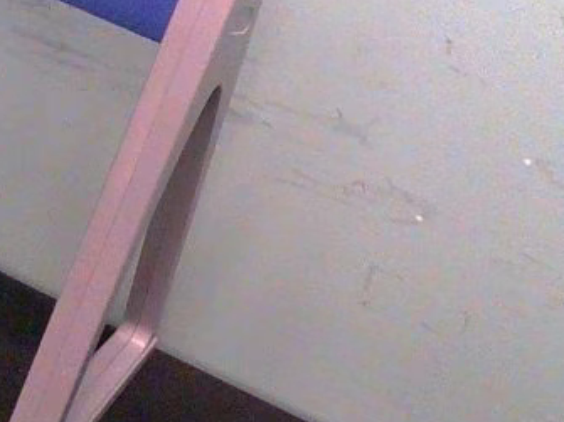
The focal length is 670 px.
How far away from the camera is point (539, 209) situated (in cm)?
38.7

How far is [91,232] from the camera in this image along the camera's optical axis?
26.5 cm

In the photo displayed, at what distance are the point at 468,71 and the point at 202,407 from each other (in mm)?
242

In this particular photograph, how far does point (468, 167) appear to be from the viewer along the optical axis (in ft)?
1.268

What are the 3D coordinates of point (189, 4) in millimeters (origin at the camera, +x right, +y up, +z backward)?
(-36, 78, -258)

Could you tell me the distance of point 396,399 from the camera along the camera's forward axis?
425 millimetres

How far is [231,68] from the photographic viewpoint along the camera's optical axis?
0.296 metres

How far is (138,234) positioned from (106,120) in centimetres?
16.5

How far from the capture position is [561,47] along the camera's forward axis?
0.366 meters

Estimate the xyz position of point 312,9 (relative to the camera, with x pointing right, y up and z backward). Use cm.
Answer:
(1.5, 10.9, -37.7)

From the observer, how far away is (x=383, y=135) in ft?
1.273

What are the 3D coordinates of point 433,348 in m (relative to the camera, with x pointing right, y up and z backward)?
(0.092, -0.085, -0.414)

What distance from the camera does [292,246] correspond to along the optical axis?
411mm

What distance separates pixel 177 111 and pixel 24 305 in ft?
0.730

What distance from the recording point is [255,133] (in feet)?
1.304

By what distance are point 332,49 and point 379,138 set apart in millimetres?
56

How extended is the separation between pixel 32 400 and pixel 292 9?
24.7cm

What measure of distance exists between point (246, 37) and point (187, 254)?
0.544 ft
